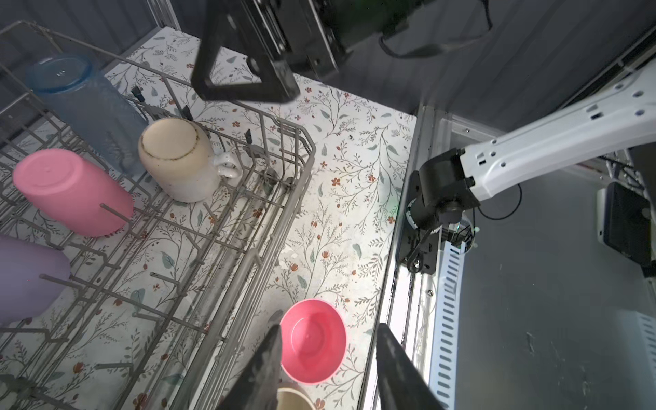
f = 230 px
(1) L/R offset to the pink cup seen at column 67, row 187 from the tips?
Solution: Probably 291 millimeters left.
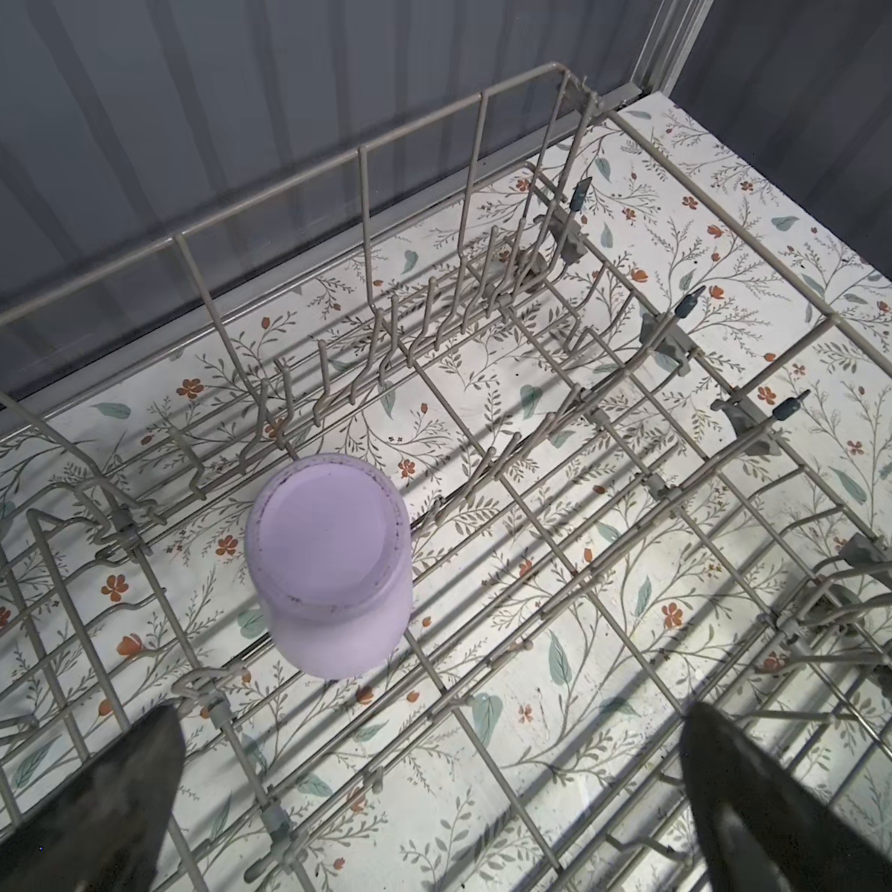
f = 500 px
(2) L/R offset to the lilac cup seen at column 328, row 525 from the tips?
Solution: Probably 36 millimeters left.
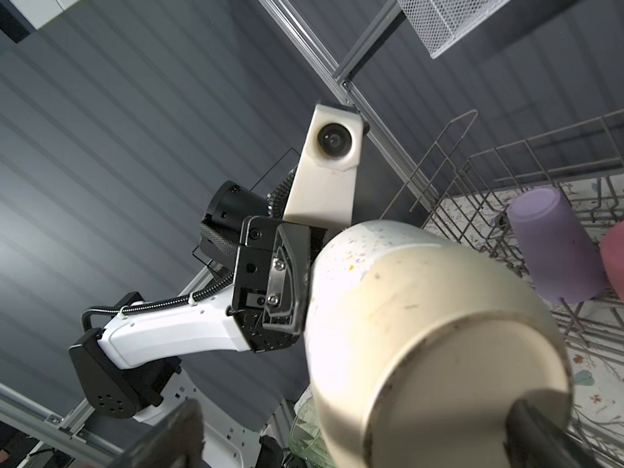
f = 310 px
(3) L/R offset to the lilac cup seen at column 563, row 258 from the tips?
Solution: Probably 251 millimeters right.
